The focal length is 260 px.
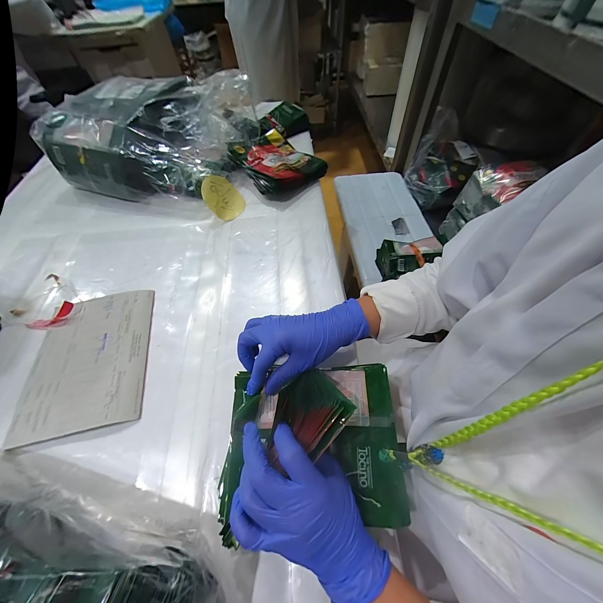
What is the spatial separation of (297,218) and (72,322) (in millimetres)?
431

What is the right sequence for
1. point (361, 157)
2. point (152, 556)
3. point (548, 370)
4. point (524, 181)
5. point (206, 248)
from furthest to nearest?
point (361, 157) > point (524, 181) > point (206, 248) > point (152, 556) > point (548, 370)

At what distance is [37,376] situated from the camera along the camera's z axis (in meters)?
0.371

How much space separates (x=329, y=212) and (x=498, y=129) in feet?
2.762

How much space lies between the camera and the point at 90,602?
17.5cm

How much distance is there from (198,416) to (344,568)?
0.226 metres

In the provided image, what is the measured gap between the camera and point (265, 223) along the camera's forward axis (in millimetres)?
540

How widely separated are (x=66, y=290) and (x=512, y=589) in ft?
2.090

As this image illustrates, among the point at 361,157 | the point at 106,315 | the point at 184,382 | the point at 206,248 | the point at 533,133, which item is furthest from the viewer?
the point at 361,157

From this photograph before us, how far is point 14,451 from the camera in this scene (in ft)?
1.062

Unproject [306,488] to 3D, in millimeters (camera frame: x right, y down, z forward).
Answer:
(4, 147, 205)

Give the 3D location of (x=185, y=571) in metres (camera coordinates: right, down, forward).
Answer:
(-0.088, 0.204, 0.197)

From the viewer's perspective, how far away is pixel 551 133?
1034 mm

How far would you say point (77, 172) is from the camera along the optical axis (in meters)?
0.589

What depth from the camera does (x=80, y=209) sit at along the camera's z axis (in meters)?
0.592

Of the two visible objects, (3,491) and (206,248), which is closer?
(3,491)

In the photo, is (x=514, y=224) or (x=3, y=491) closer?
(x=514, y=224)

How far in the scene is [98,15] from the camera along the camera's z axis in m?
1.513

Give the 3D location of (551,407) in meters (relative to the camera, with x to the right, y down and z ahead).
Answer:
(0.138, 0.058, 0.145)

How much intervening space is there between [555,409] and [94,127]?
829 millimetres

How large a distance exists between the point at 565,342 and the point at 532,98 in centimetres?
149.5

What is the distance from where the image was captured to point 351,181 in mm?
1056

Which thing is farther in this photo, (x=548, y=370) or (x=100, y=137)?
(x=100, y=137)
